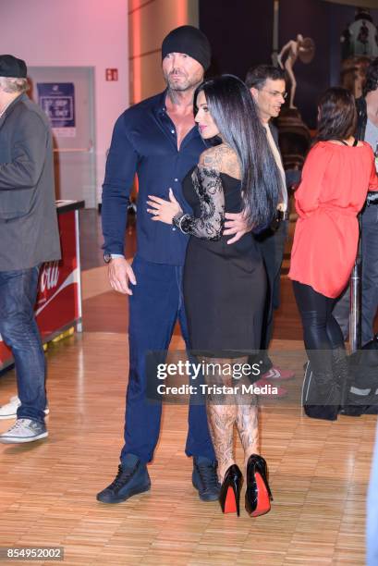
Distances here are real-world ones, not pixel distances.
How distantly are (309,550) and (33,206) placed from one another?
1904 millimetres

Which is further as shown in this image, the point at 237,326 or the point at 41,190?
the point at 41,190

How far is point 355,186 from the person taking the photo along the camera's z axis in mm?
4375

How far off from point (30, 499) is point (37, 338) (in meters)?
0.90

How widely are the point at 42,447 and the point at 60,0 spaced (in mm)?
12264

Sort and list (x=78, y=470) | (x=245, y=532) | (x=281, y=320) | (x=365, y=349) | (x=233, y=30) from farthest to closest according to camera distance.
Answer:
1. (x=233, y=30)
2. (x=281, y=320)
3. (x=365, y=349)
4. (x=78, y=470)
5. (x=245, y=532)

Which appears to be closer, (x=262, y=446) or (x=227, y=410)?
(x=227, y=410)

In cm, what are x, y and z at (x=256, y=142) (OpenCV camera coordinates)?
(22, -46, 308)

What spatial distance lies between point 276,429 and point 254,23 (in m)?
9.97

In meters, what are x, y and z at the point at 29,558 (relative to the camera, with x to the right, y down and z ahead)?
(-0.51, 0.88, 3.01)

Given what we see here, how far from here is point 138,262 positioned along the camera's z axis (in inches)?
132

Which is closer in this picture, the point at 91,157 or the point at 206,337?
the point at 206,337

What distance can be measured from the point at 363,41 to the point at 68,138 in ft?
17.5

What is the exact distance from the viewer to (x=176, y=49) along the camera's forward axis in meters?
3.15

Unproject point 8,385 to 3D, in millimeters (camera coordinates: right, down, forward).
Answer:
(-986, 559, 5113)

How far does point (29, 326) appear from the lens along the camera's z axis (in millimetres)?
4160

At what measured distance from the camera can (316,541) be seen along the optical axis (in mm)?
3127

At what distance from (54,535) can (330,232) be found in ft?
6.56

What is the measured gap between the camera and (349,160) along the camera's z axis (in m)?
4.34

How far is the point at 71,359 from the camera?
5656mm

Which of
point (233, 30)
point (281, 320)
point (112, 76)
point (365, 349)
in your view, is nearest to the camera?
point (365, 349)

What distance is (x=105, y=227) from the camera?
3.34 meters

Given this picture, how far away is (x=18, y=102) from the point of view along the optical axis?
4008 mm
